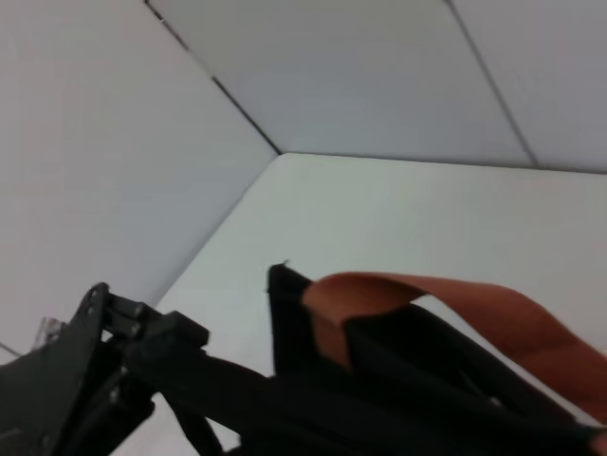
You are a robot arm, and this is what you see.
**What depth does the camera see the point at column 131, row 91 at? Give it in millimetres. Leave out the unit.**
703

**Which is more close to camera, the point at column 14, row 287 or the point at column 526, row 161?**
point at column 526, row 161

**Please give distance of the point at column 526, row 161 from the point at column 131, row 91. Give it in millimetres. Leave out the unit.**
466

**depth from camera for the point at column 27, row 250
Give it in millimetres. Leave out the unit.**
669

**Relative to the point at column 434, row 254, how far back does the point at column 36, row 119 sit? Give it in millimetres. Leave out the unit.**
150

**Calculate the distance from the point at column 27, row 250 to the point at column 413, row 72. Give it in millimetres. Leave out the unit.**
478

